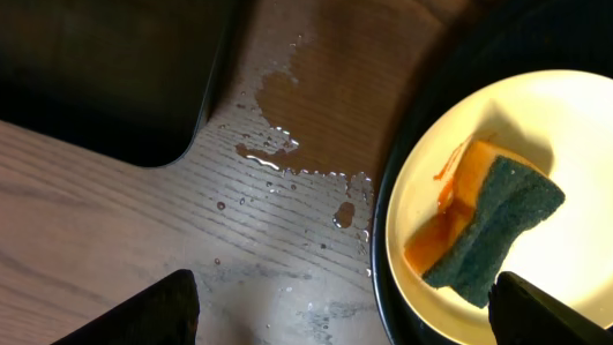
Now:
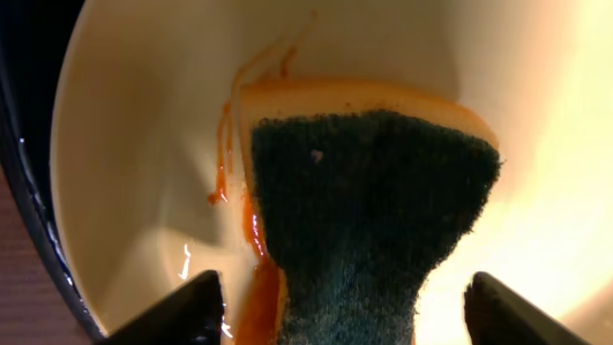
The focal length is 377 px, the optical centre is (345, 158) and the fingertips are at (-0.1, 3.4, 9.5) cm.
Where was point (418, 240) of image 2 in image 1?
[526, 216]
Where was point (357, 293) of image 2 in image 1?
[489, 232]
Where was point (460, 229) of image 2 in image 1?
[543, 217]
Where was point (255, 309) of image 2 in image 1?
[432, 232]
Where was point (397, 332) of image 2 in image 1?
[502, 250]
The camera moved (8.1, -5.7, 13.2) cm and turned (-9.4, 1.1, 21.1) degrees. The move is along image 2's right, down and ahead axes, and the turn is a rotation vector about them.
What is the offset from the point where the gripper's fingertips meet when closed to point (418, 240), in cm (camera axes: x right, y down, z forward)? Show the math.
In image 1: (526, 216)
Lens distortion: small
Corrected for the turn = (526, 216) rotated by (9.4, -1.1, -21.1) degrees = (515, 88)
Parallax in y = 88 - 240 = -152 px
Pixels from centre = 88 - 158 = -70 px
Depth = (focal length · move down - pixels from centre · move ahead) / parallax = (377 · (-5.7) - (-70) · 13.2) / (-152) = (-2148.9 - (-924)) / (-152) = -1224.9 / (-152) = 8.1 cm
Right of the camera = (x - centre x) · depth / focal length = (418 - 345) · 8.1 / 377 = 1.6 cm
Down from the camera = (y - centre y) · depth / focal length = (240 - 158) · 8.1 / 377 = 1.8 cm
From the fingertips = (right, down, depth) - fingertips = (1.6, 1.8, 8.1) - (-0.1, 3.4, 9.5) = (1.7, -1.6, -1.4) cm
If I closed now, would that point be between the fingertips? no
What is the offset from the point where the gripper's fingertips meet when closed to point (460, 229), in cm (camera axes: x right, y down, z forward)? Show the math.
In image 1: (543, 217)
Lens distortion: small
Corrected for the turn = (543, 217) rotated by (9.4, -1.1, -21.1) degrees = (531, 83)
Parallax in y = 83 - 229 = -146 px
Pixels from centre = 83 - 158 = -75 px
Depth = (focal length · move down - pixels from centre · move ahead) / parallax = (377 · (-5.7) - (-75) · 13.2) / (-146) = (-2148.9 - (-990)) / (-146) = -1158.9 / (-146) = 7.9 cm
Right of the camera = (x - centre x) · depth / focal length = (460 - 345) · 7.9 / 377 = 2.4 cm
Down from the camera = (y - centre y) · depth / focal length = (229 - 158) · 7.9 / 377 = 1.5 cm
From the fingertips = (right, down, depth) - fingertips = (2.4, 1.5, 7.9) - (-0.1, 3.4, 9.5) = (2.5, -1.9, -1.6) cm
If I closed now, would that point be between the fingertips? no
